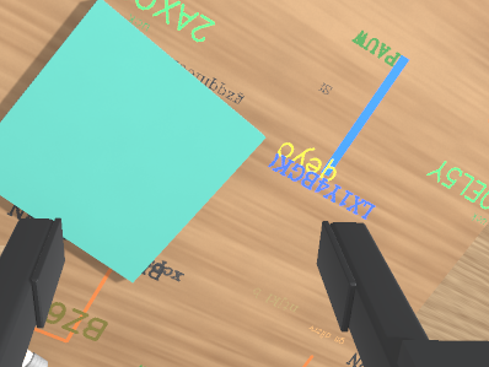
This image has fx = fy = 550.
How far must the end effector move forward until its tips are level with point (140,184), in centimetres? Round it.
8
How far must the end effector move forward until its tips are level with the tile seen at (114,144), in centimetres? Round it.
8
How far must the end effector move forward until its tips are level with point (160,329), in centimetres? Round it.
8
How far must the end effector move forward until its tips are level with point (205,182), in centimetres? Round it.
8
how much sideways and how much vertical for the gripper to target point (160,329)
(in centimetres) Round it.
left by 1 and down by 10
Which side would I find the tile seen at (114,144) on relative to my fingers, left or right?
left
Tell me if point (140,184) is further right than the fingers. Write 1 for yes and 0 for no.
0
